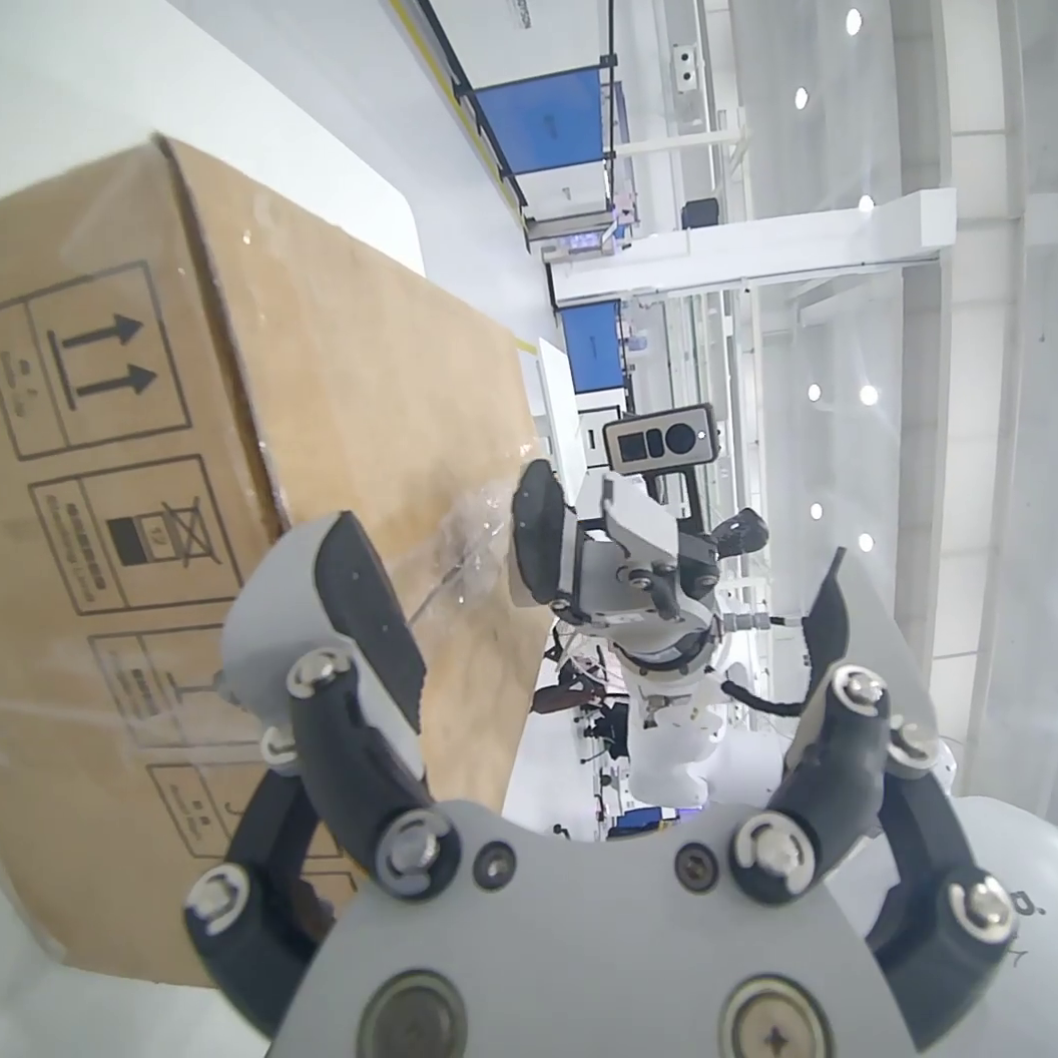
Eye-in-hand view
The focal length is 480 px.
(1) what move in the camera's directions, left/right, up/down and forward/back, gets the cardboard box at (180, 369) to where the heavy white beam at (916, 225) is?
Solution: 263 cm to the right, 240 cm up, 357 cm forward
(2) From what you can see, is the heavy white beam narrow enough to fit between fingers opened to 100 cm?
Solution: yep
